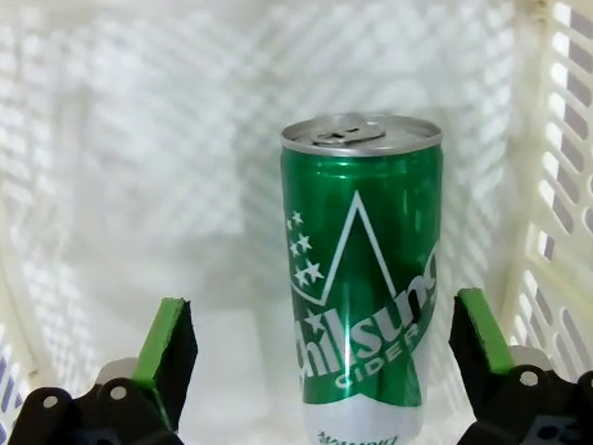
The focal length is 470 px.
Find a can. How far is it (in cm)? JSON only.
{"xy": [360, 172], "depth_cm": 12.5}
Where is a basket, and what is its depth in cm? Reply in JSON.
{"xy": [128, 21], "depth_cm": 15.5}
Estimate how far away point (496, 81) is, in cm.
17.4
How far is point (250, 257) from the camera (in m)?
0.188
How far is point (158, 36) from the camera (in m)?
0.158
